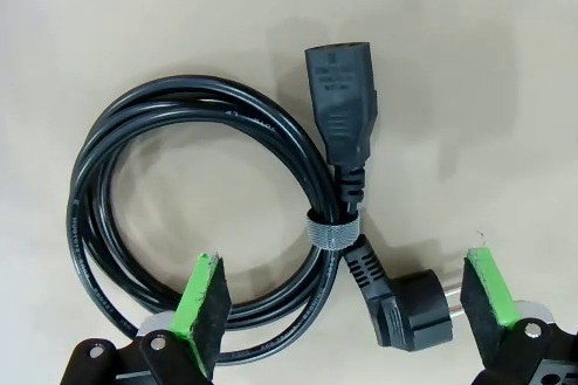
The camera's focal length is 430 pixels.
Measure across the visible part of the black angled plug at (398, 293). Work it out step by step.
Actual size ≈ 3.4 cm
Edges: (367, 306), (437, 278)
Apparent size = √((437 − 367)² + (306 − 278)²) = 75 px
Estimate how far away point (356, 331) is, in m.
0.213
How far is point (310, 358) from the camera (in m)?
0.216
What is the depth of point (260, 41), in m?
0.160
